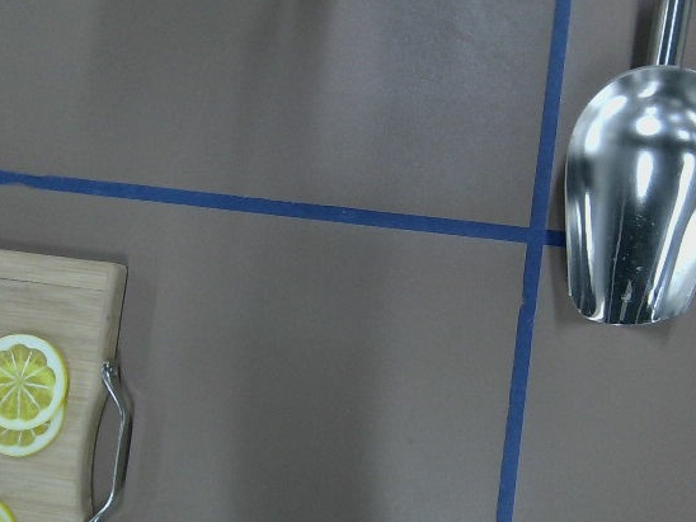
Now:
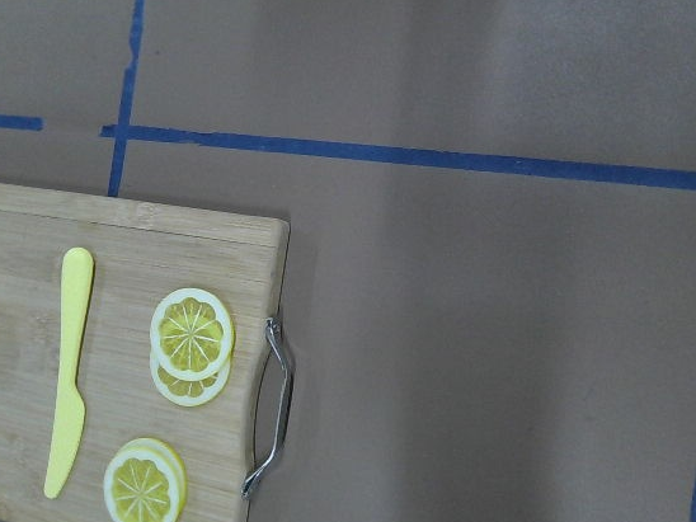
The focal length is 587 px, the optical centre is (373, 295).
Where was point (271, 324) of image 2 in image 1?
[107, 368]
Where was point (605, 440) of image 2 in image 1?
[424, 459]
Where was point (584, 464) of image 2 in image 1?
[408, 482]
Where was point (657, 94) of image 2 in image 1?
[457, 156]
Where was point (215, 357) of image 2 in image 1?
[47, 404]
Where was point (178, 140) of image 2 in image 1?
[6, 182]
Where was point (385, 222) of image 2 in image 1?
[222, 266]
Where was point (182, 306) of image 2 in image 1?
[10, 353]
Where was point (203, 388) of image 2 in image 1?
[35, 436]
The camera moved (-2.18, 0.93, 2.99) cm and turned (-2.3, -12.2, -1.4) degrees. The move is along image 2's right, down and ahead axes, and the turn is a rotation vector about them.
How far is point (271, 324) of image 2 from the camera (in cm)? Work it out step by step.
Same point in image 1: (107, 368)
Lens distortion: small
Corrected for the turn = (107, 368) rotated by (2.3, 12.2, 1.4) degrees = (246, 335)
Parallax in x = 246 - 271 = -25 px
Pixels from centre = 246 - 373 = -127 px
Depth = (focal length * move right - pixels from centre * move ahead) / parallax = (587 * (-2.18) - (-127) * 2.99) / (-25) = (-1279.66 - (-379.73)) / (-25) = -899.93 / (-25) = 36.0 cm
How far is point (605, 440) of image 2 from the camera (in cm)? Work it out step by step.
Same point in image 1: (424, 459)
Lens distortion: small
Corrected for the turn = (424, 459) rotated by (2.3, 12.2, 1.4) degrees = (549, 443)
Parallax in x = 549 - 605 = -56 px
Pixels from centre = 549 - 373 = 176 px
Depth = (focal length * move right - pixels from centre * move ahead) / parallax = (587 * (-2.18) - 176 * 2.99) / (-56) = (-1279.66 - 526.24) / (-56) = -1805.9 / (-56) = 32.2 cm
